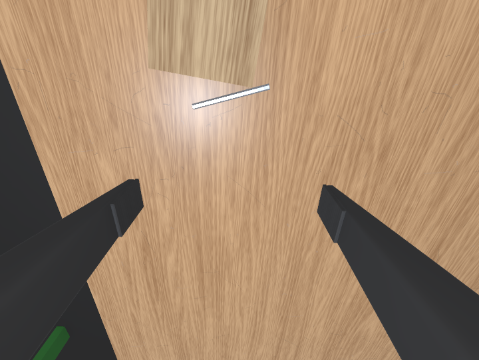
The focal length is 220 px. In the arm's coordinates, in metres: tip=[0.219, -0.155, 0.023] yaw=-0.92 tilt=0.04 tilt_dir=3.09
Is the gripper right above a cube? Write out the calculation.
Cube: pixel (206, 38)
Spot straight below the gripper: (237, 142)
Error right in the image ≈ -0.016 m
Error up in the image ≈ 0.076 m
Image right, in the arm's axes = (cos(yaw), sin(yaw)) = (cos(-0.92), sin(-0.92)) = (0.606, -0.796)
Image up, in the arm's axes = (-sin(yaw), cos(yaw)) = (0.796, 0.606)
Move = error right * image right + error up * image up = -0.016 * (0.606, -0.796) + 0.076 * (0.796, 0.606) = (0.051, 0.059) m
Target = tip + move = (0.219, -0.155) + (0.051, 0.059) = (0.270, -0.096) m
Length of the move = sqrt(0.051^2 + 0.059^2) = 0.078 m
Lined up (within 0.02 m)? 0.078 >= 0.02, so no
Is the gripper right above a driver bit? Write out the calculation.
Driver bit: pixel (231, 96)
Spot straight below the gripper: (237, 142)
Error right in the image ≈ -0.006 m
Error up in the image ≈ 0.040 m
Image right, in the arm's axes = (cos(yaw), sin(yaw)) = (cos(-0.92), sin(-0.92)) = (0.606, -0.796)
Image up, in the arm's axes = (-sin(yaw), cos(yaw)) = (0.796, 0.606)
Move = error right * image right + error up * image up = -0.006 * (0.606, -0.796) + 0.040 * (0.796, 0.606) = (0.028, 0.029) m
Target = tip + move = (0.219, -0.155) + (0.028, 0.029) = (0.247, -0.126) m
Length of the move = sqrt(0.028^2 + 0.029^2) = 0.040 m
Lined up (within 0.02 m)? 0.040 >= 0.02, so no
